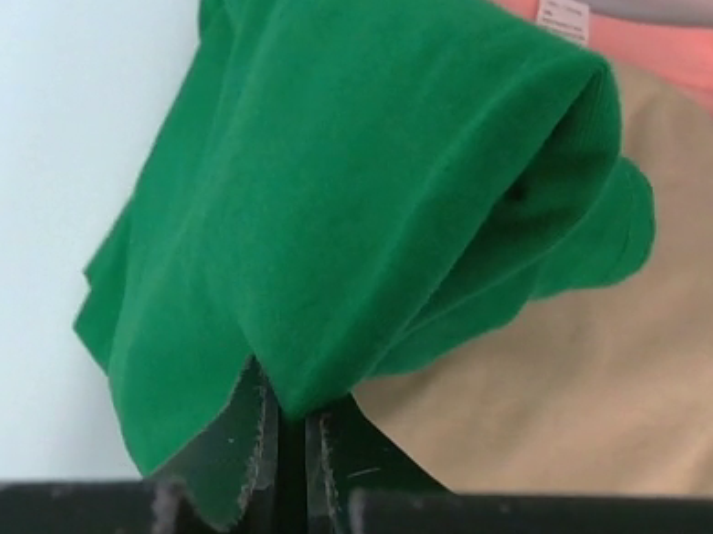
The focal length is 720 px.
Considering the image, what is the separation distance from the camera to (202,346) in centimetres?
15.2

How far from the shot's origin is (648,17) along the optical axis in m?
0.358

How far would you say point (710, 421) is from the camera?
0.250 m

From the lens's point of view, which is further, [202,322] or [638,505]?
[202,322]

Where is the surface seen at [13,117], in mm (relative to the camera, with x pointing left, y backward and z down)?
(161, -324, -71)

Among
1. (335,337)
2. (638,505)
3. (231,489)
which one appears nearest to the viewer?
(638,505)

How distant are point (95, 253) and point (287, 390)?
0.219 m

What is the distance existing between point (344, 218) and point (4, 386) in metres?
0.268

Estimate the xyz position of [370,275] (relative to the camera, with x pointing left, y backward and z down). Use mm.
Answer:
(-2, -112, 1)

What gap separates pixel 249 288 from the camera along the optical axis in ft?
0.410

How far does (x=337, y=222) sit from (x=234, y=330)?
1.37 inches

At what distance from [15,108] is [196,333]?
0.231 m

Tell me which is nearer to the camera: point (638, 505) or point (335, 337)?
point (638, 505)

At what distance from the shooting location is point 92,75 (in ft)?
1.071

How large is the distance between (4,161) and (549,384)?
259 mm

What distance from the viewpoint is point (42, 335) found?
0.323m

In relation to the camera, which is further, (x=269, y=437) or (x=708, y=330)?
(x=708, y=330)

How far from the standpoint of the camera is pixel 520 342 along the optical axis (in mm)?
251

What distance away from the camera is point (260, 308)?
0.397ft

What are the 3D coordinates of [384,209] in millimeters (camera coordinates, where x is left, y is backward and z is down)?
(-4, -115, -10)

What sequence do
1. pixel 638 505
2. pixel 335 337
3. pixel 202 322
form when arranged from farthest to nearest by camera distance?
pixel 202 322
pixel 335 337
pixel 638 505

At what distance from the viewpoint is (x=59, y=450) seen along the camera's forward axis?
1.052ft

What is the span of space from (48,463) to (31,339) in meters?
0.059
